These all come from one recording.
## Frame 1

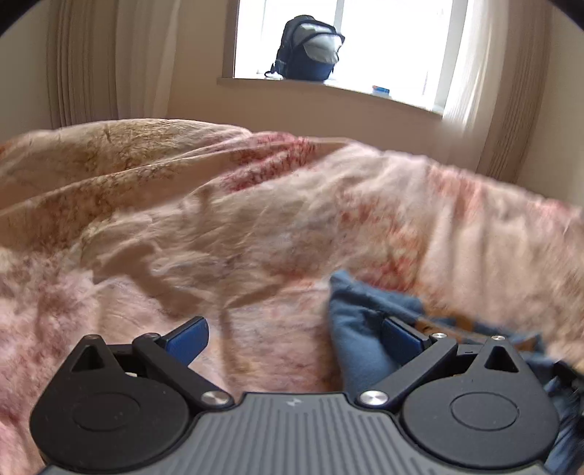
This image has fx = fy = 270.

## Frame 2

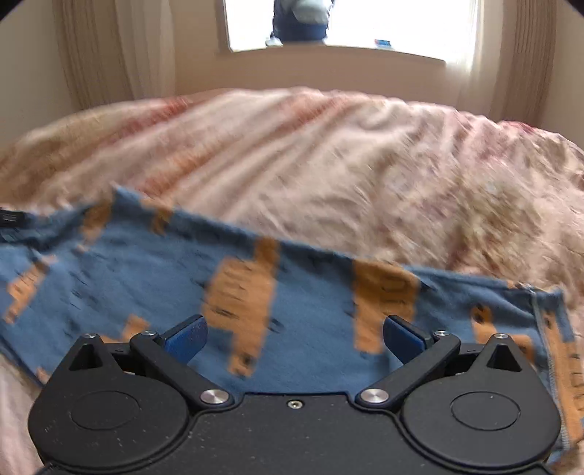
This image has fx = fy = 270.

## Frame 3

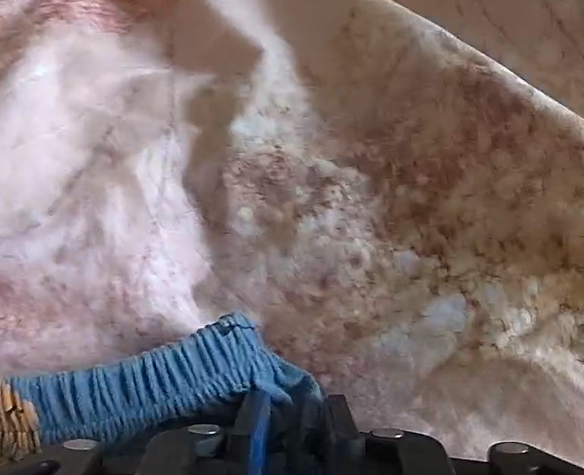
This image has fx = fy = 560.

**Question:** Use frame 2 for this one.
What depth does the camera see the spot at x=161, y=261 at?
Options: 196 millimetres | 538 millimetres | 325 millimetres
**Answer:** 196 millimetres

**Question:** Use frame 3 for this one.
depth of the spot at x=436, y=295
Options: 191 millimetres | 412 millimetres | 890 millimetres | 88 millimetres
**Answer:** 191 millimetres

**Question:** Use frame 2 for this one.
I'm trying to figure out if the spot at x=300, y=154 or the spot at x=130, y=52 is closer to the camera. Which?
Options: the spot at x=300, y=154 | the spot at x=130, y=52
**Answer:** the spot at x=300, y=154

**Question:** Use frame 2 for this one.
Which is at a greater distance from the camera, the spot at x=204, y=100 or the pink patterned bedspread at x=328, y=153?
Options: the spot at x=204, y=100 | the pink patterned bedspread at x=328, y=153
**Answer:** the spot at x=204, y=100

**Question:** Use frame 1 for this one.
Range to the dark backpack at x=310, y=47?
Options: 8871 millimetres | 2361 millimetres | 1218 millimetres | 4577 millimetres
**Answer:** 1218 millimetres

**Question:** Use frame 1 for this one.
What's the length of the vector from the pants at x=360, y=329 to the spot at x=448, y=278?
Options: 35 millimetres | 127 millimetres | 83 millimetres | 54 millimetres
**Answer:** 127 millimetres

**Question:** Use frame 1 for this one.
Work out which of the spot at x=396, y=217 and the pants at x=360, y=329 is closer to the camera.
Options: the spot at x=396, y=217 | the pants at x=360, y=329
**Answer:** the pants at x=360, y=329

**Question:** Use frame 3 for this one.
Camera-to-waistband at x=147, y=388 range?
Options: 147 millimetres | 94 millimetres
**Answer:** 147 millimetres

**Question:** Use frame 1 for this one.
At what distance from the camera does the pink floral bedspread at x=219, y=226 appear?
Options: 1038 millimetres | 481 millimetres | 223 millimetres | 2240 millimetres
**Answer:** 223 millimetres

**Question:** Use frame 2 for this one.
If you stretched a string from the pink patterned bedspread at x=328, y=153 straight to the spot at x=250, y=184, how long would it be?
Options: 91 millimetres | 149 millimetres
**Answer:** 91 millimetres

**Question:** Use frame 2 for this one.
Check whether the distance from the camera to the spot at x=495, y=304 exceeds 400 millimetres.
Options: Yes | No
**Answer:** No

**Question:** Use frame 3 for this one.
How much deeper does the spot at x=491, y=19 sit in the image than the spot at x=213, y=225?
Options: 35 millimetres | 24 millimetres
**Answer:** 35 millimetres

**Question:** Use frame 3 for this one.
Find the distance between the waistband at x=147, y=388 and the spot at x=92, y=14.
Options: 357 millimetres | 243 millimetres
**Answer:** 243 millimetres

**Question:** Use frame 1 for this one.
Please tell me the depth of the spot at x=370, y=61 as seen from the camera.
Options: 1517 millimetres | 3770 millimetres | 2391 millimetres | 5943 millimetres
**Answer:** 1517 millimetres

